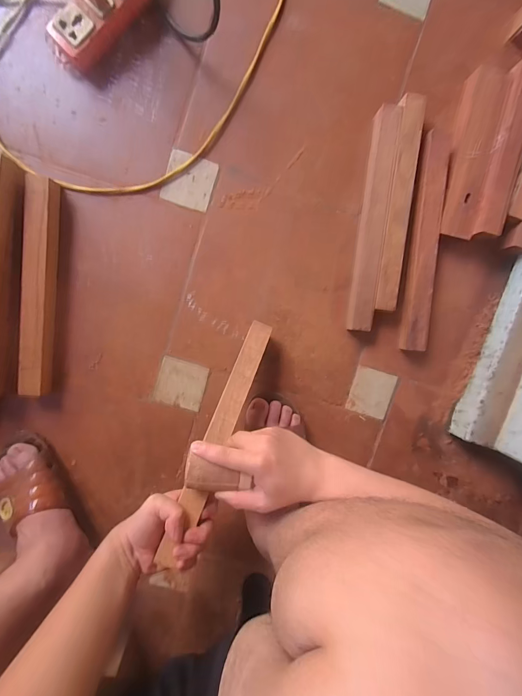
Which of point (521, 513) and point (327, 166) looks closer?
point (327, 166)

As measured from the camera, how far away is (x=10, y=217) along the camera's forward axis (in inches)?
18.36

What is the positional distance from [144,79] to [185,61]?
0.221 feet

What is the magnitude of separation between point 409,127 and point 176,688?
77.0 centimetres

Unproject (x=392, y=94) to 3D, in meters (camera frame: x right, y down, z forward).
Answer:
(0.207, -0.399, 0.525)

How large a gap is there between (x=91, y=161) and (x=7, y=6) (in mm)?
234

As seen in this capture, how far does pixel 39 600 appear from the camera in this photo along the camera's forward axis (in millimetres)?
413

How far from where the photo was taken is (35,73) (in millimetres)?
490

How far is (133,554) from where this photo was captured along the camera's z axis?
397 mm

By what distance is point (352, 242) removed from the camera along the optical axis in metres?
0.545

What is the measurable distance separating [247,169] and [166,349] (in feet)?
1.014

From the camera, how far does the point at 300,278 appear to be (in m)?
0.540

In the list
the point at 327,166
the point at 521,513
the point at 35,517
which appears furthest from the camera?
the point at 521,513

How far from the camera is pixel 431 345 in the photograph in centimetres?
56.0

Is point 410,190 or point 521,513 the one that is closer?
point 410,190

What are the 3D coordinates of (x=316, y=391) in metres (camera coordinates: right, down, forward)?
(0.093, 0.073, 0.556)

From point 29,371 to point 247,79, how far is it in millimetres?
547

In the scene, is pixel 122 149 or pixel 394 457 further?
pixel 394 457

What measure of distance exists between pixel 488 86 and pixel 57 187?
0.662 m

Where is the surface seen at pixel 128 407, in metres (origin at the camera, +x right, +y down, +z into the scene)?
(-0.216, 0.097, 0.543)

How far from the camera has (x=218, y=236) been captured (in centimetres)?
52.7

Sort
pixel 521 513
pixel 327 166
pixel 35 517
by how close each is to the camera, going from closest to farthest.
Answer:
pixel 35 517 → pixel 327 166 → pixel 521 513

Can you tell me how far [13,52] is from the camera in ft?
1.592
